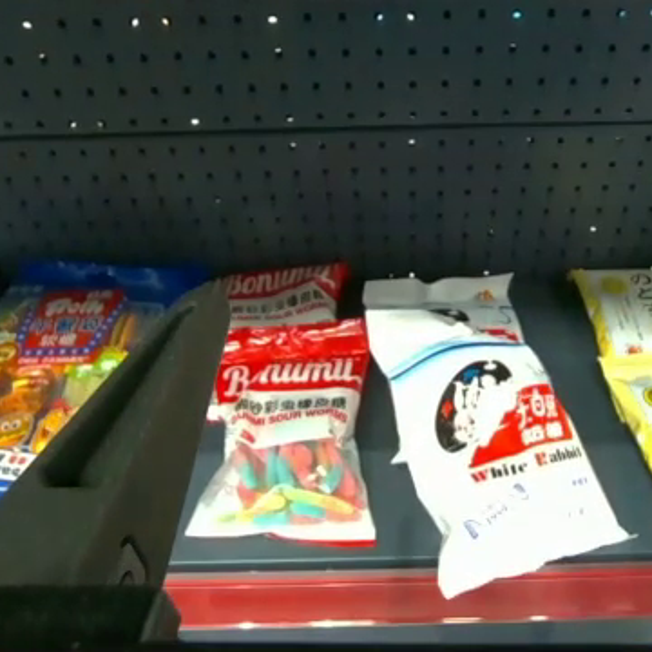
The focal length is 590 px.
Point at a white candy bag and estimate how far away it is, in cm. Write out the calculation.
Pixel: (511, 497)
Edges: (457, 321), (536, 569)
Apparent size = sqrt((536 - 457)^2 + (569 - 321)^2) = 260 px
Real size: about 18.3 cm
Distance from the camera = focal length * real size / apparent size = 590 * 18.3 / 260 = 41.5 cm
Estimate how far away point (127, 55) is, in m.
0.436
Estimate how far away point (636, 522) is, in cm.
41.9
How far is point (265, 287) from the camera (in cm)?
55.3
